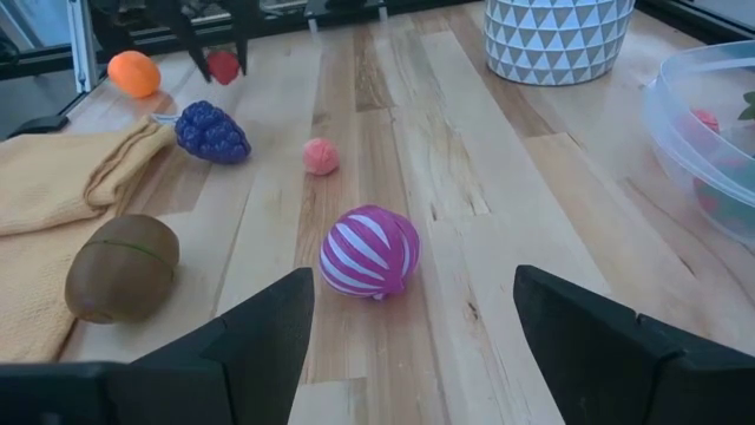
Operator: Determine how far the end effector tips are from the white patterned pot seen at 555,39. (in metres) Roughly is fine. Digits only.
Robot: 0.31
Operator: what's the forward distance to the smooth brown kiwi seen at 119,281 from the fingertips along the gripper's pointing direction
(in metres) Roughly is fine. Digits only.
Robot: 0.08
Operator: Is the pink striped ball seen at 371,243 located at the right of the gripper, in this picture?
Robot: no
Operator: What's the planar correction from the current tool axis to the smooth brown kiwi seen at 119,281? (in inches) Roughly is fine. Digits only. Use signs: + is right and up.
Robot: -6, -2
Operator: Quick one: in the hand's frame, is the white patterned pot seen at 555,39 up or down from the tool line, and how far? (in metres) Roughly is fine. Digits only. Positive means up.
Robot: 0.08
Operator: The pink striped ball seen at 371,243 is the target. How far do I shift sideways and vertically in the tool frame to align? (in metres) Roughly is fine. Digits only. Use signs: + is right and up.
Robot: -0.01, -0.02
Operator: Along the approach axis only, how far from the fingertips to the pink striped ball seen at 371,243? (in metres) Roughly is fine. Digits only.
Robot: 0.07
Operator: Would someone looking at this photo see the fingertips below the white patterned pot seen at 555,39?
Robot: yes
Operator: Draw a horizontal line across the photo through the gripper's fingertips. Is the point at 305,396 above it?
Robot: no
